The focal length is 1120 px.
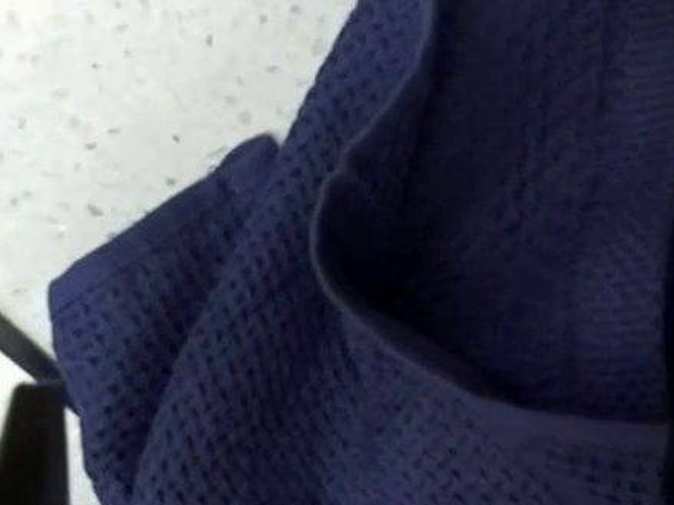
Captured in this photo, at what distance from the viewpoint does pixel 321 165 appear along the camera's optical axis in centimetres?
26.0

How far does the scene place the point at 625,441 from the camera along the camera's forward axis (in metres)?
0.23

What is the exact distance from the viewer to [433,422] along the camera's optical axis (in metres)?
0.26

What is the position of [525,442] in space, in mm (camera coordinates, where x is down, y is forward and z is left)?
(38, 229, -37)

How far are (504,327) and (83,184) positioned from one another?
10.4cm

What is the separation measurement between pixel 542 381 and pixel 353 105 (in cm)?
7.4

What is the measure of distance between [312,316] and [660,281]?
75 mm

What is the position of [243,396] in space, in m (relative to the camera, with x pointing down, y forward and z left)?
(0.033, 0.256, 0.022)

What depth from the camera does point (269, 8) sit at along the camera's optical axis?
0.862 feet

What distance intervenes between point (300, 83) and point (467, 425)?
3.45 inches

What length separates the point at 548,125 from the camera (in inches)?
10.78

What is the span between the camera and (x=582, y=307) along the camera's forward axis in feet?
0.83

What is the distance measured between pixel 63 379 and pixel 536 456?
116 millimetres

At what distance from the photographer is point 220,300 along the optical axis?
0.26 m

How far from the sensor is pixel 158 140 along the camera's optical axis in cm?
26.6

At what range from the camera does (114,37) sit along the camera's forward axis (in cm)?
25.9

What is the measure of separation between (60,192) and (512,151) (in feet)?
0.35

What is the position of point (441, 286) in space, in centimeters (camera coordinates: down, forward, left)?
(0.8, 27.1, -2.4)
